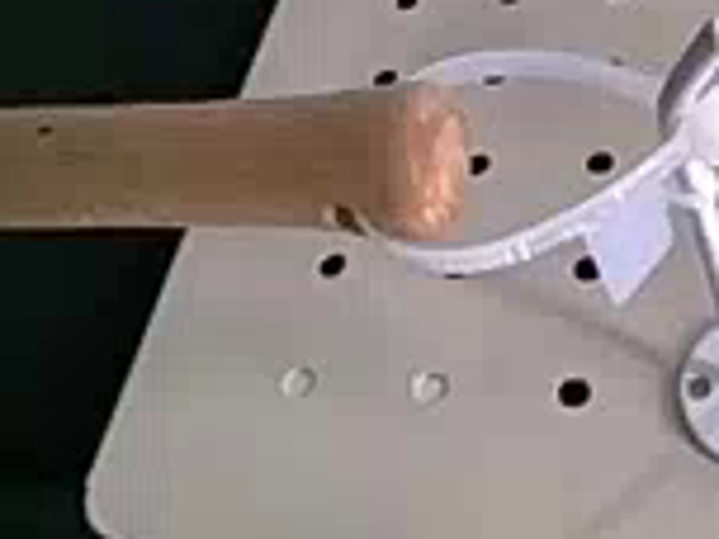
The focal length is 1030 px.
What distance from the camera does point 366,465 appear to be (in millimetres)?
204

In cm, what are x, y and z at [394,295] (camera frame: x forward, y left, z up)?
(22.4, -0.8, -0.5)

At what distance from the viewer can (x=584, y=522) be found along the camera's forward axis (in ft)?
0.603

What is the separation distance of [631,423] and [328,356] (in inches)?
2.58

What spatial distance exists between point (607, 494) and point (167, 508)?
0.086 metres

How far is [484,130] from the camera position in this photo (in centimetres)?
24.4

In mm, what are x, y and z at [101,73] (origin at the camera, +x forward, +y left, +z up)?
(333, 79, 62)

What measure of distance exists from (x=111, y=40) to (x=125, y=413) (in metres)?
0.157

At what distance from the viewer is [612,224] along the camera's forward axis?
0.408 feet

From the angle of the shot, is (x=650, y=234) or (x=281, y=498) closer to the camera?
(x=650, y=234)

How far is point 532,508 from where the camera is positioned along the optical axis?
18.8cm

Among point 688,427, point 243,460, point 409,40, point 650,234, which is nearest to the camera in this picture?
point 650,234

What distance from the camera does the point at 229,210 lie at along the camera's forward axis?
0.136 m

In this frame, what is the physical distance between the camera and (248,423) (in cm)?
21.7

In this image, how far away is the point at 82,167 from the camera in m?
0.143

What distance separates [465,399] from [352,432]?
0.024 metres

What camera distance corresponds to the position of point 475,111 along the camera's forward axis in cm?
24.8

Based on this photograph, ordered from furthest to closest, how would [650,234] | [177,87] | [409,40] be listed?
[177,87] → [409,40] → [650,234]

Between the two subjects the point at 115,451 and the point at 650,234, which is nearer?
the point at 650,234

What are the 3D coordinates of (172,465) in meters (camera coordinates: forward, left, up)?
(0.217, 0.036, -0.039)

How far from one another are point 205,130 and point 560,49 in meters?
0.139

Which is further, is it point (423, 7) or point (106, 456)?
point (423, 7)
